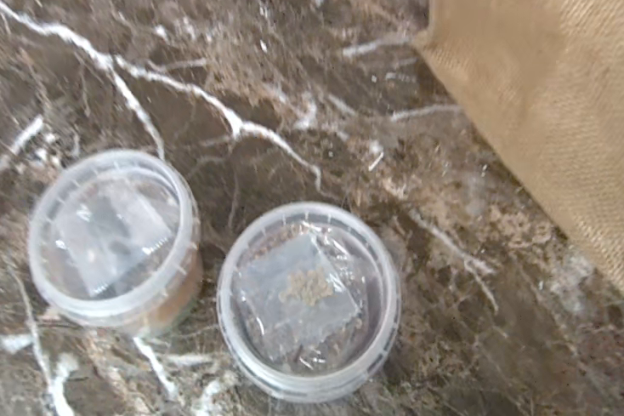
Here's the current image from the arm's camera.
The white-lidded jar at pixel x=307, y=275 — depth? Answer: 222 millimetres
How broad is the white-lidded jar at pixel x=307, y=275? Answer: 67 millimetres
